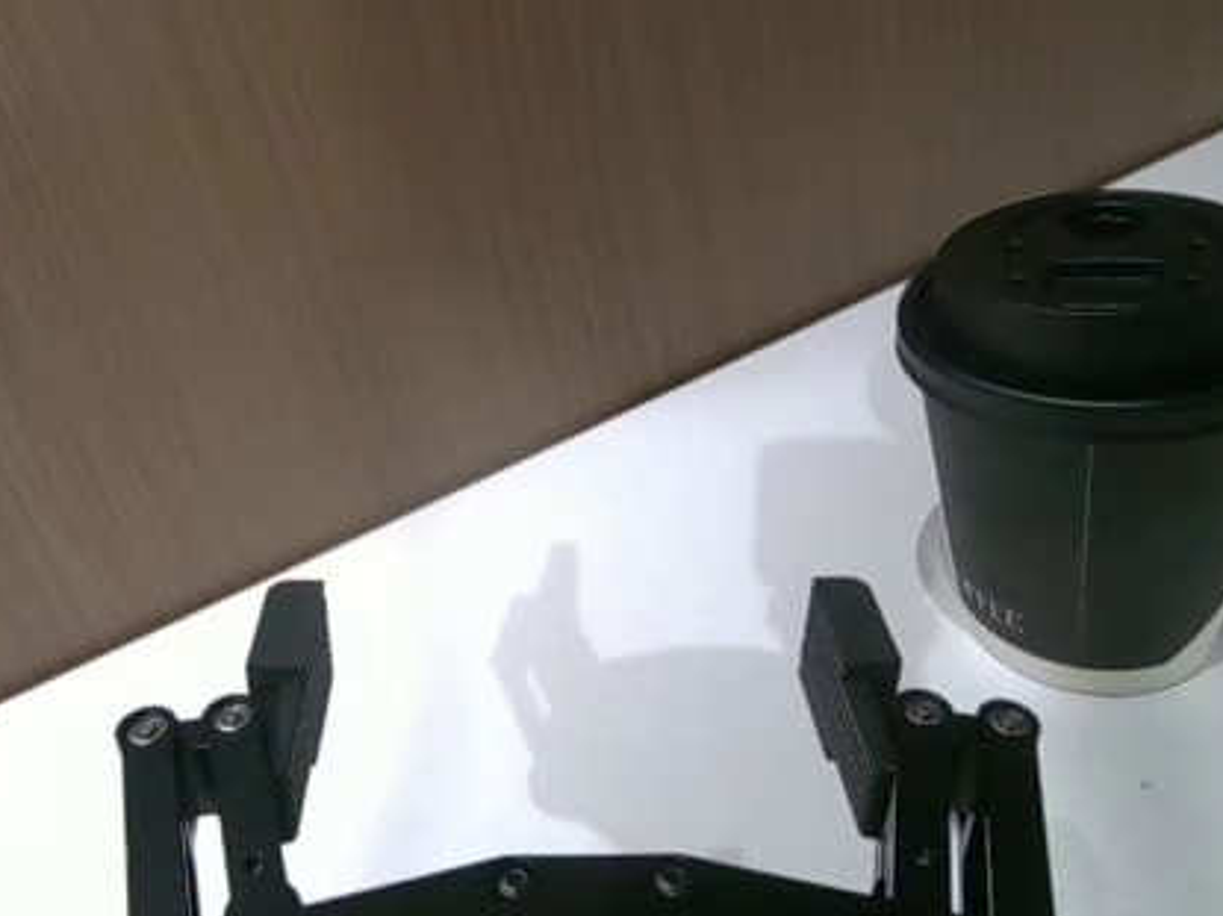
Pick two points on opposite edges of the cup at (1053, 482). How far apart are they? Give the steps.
True size ≈ 11.9 cm
Edges: (988, 647), (1169, 196)
Apparent size = √((1169 - 988)² + (647 - 196)²) = 486 px
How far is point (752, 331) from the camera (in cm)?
46.2
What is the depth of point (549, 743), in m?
0.298
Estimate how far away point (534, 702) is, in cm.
31.4
